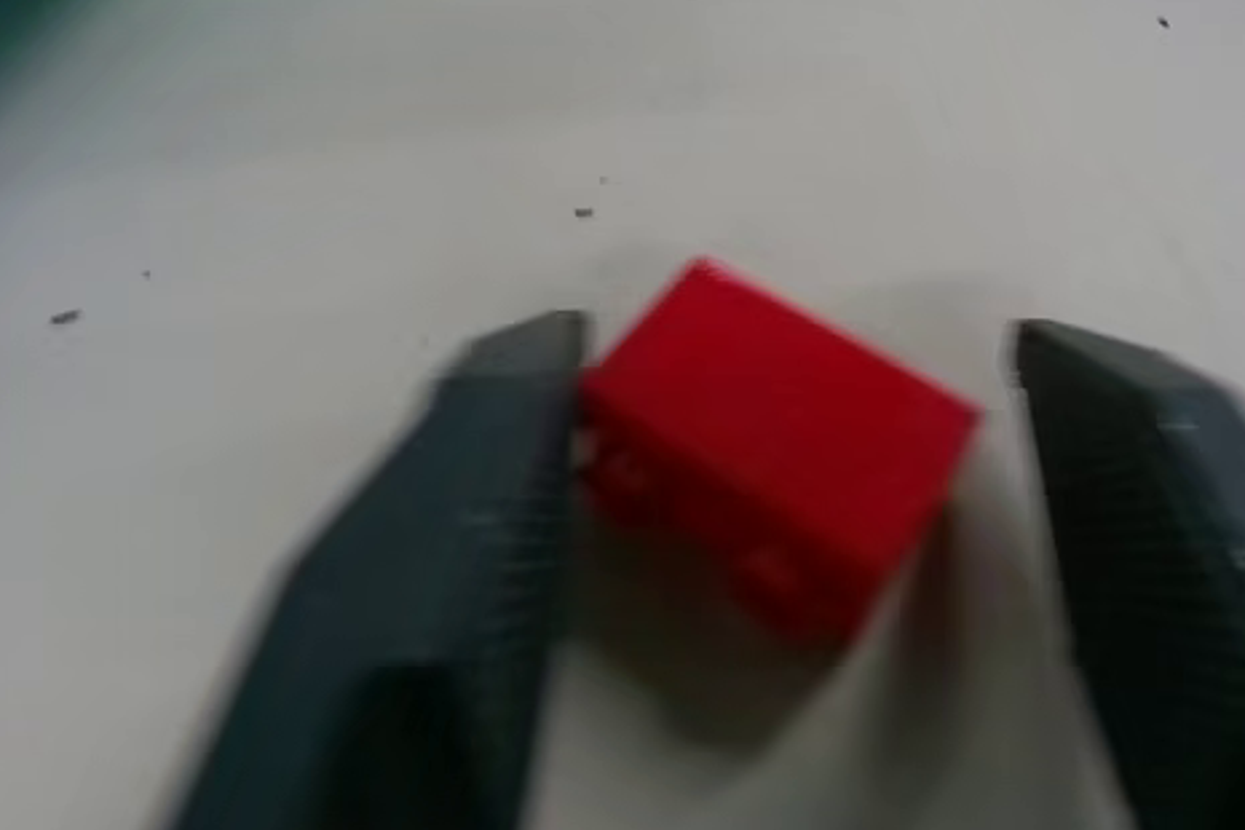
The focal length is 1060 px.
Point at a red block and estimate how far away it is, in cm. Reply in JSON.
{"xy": [767, 440], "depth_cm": 9.5}
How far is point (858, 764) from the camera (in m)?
0.093
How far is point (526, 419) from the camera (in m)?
0.084
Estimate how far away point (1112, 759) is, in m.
0.088
